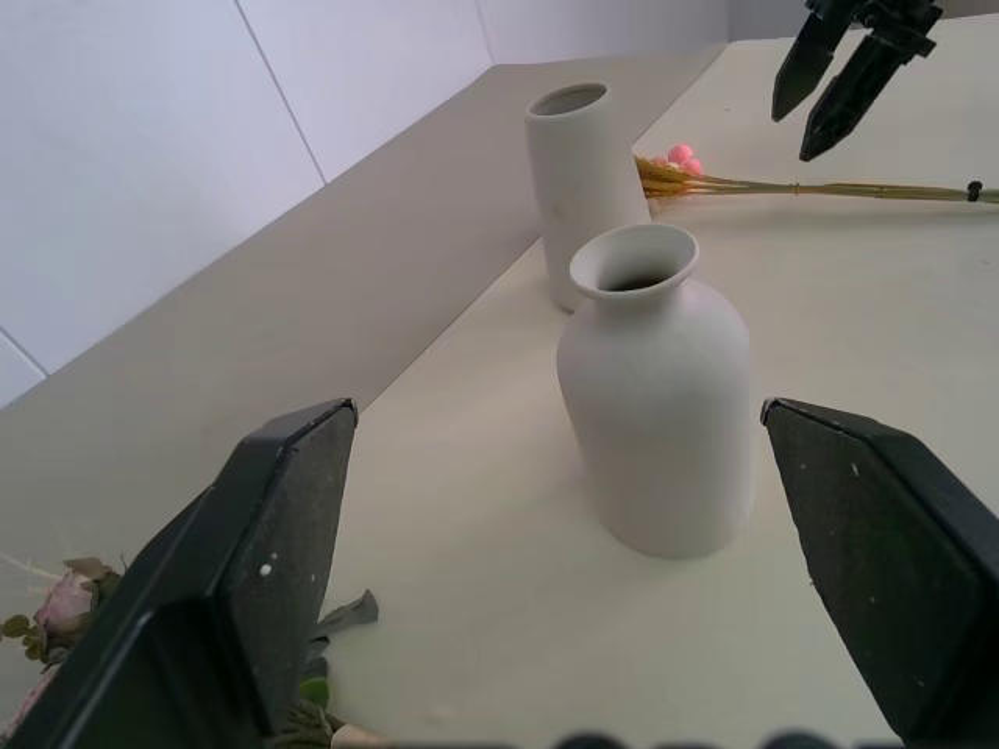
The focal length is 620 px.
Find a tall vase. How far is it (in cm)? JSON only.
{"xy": [653, 350], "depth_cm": 22.0}
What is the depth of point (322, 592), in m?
0.085
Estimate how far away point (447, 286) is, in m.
0.528
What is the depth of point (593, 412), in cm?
23.8
